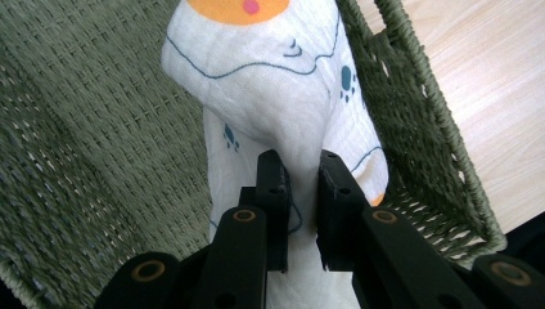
delta depth point (187, 131) vs point (5, 224)? ~88 millimeters
delta depth point (508, 223) vs point (507, 22)? ~40 millimeters
From the viewpoint of this shot, is point (481, 19) under 100 millimeters away? (Y/N) N
How far into the scene is point (125, 130), counting from the camera? ~254 millimeters
How far away does point (154, 53) sit from the point where this was shot? ~244 millimeters
Judging from the image, how far is point (125, 130) from point (154, 53)? ~75 millimeters
